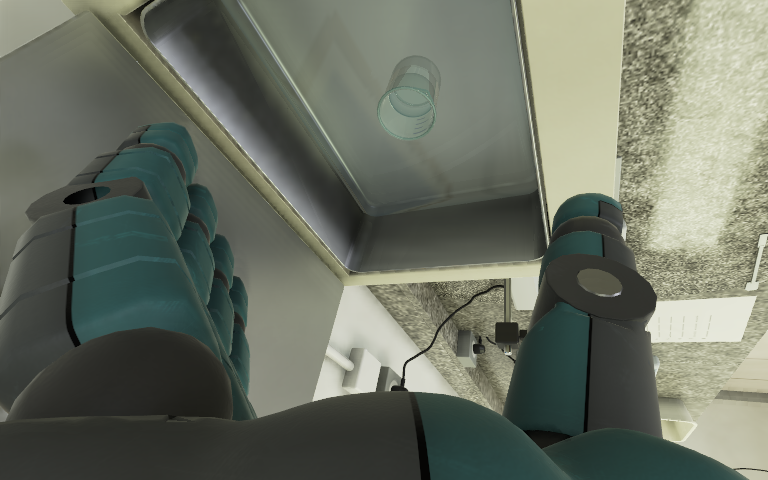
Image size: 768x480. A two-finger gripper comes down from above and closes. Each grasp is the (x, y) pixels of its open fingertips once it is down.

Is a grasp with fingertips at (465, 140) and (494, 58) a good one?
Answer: No

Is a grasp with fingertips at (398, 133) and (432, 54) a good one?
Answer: Yes

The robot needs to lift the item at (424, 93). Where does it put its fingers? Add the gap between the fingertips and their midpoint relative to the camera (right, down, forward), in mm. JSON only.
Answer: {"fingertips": [[373, 85], [449, 108]], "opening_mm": 76, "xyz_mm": [26, -136, 331]}

